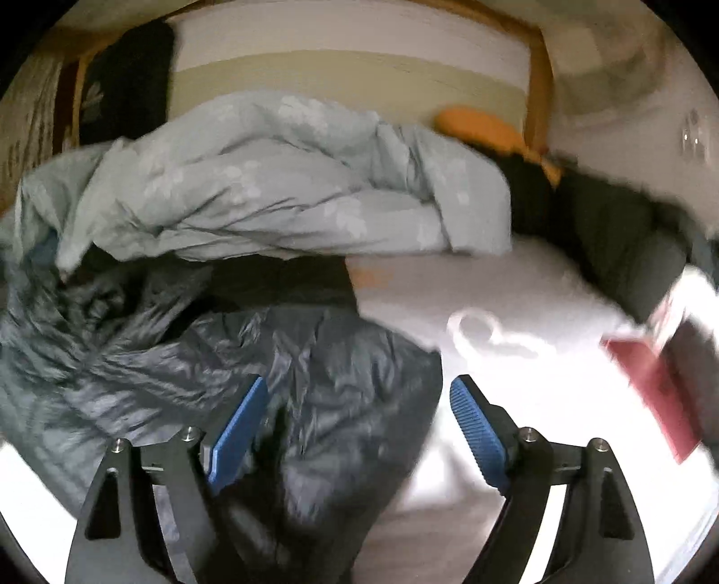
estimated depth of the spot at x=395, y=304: 14 in
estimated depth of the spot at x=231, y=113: 17 in
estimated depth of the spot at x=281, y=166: 16 in
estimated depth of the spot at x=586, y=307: 15 in
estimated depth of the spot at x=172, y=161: 17 in
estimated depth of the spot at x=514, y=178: 24 in
